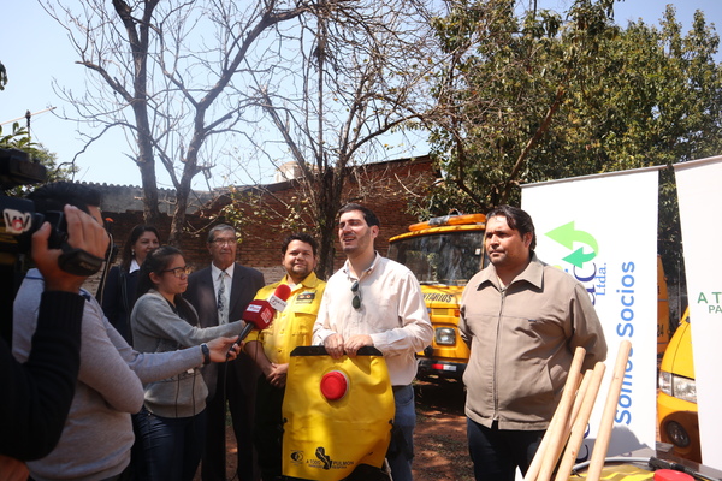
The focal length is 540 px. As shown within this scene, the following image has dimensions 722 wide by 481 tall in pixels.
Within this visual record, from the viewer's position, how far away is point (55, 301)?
4.13 feet

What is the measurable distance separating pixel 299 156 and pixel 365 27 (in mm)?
1965

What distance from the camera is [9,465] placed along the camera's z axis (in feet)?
3.99

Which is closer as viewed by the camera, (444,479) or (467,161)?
(444,479)

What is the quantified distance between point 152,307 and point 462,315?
184 cm

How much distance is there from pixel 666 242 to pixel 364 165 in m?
14.1

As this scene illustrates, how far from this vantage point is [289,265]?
163 inches

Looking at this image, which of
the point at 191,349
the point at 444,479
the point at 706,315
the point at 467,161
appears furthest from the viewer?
the point at 467,161

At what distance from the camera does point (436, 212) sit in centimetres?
1236

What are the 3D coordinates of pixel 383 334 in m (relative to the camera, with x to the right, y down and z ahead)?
(0.12, 0.52, 3.00)

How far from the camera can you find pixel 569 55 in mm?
9773

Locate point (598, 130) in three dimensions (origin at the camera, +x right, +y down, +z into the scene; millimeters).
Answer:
(6911, -3202, 15750)

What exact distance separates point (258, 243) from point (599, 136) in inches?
406

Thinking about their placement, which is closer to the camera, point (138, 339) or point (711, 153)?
point (138, 339)

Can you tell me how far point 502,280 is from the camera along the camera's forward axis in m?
3.16

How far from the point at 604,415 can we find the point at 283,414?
1.65 m

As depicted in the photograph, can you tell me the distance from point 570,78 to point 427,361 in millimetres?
6314

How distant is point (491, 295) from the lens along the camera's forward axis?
315 cm

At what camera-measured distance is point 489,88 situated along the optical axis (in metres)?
10.4

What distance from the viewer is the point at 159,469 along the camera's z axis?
112 inches

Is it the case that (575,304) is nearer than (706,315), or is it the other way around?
(575,304)

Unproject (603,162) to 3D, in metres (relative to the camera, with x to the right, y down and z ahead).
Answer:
(6.81, -2.18, 15.22)

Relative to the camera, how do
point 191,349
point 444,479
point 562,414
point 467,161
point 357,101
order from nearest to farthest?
point 562,414 < point 191,349 < point 444,479 < point 357,101 < point 467,161
